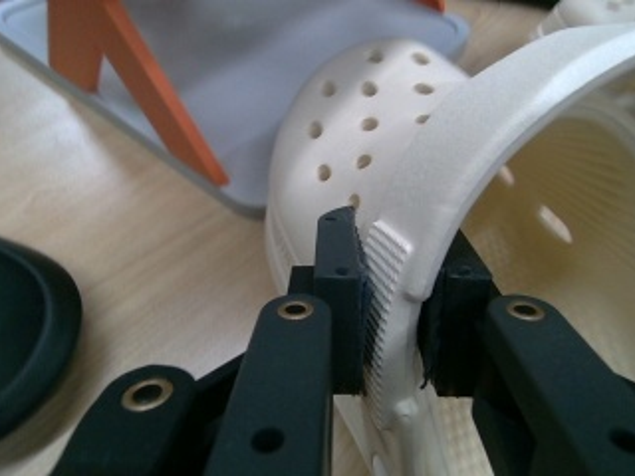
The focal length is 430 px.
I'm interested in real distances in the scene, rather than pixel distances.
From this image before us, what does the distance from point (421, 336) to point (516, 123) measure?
0.044 meters

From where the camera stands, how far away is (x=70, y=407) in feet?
0.558

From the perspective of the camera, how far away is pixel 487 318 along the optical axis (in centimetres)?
7.2

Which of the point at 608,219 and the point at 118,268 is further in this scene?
the point at 118,268

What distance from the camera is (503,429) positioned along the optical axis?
6.8 cm

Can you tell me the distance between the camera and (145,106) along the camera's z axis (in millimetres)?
213

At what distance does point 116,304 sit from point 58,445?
0.058m

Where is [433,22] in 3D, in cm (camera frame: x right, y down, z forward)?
(8.9, -16.5, 32.3)

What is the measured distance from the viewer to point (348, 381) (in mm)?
83

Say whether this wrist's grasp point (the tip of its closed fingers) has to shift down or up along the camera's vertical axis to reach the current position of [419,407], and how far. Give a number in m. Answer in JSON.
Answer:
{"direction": "down", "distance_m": 0.028}

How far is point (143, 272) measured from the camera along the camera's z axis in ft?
0.671

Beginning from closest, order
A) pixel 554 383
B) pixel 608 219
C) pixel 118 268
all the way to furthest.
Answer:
pixel 554 383 < pixel 608 219 < pixel 118 268

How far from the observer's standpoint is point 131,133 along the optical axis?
0.250 m

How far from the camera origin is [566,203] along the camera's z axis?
165 mm

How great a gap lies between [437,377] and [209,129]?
8.08 inches

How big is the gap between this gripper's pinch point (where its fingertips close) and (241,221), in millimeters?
126

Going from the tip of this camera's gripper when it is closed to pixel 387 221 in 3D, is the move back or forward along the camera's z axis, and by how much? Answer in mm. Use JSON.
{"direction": "back", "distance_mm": 24}

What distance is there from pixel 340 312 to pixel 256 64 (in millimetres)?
246

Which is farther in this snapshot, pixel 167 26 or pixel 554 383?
pixel 167 26

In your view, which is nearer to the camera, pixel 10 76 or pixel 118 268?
pixel 118 268

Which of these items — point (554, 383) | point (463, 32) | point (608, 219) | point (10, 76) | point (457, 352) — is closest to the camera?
point (554, 383)

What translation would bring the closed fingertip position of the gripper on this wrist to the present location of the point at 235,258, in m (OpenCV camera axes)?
(-0.056, 0.004, 0.099)

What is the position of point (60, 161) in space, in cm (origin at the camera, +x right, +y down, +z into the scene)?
(-14.1, -4.2, 24.1)

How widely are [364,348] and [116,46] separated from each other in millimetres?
182

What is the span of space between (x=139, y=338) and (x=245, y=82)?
0.556 ft

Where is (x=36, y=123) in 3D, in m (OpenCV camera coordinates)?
(-0.163, -0.067, 0.256)

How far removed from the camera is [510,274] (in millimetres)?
190
